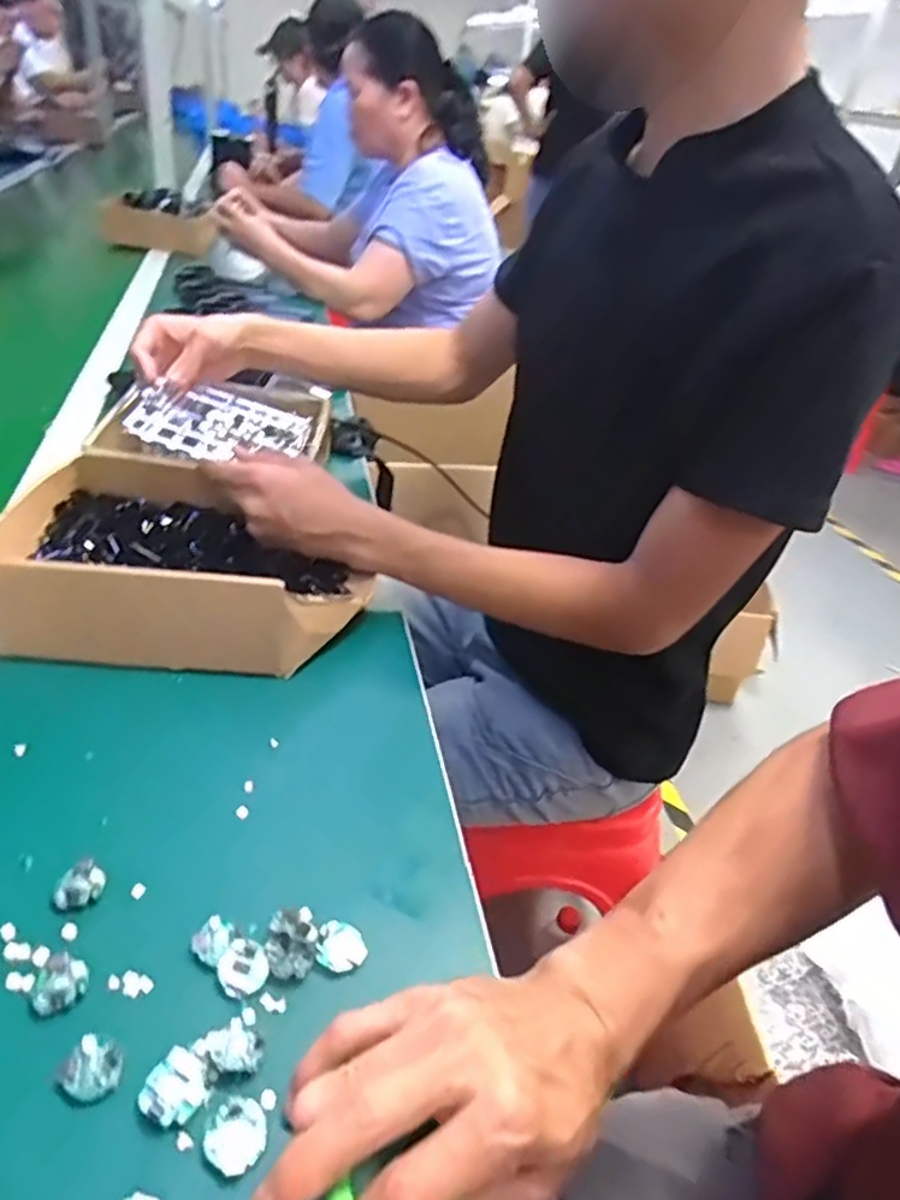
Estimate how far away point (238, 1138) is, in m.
0.304
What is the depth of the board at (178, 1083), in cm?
31.7
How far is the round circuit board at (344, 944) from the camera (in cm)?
38.2
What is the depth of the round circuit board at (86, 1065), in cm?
32.4
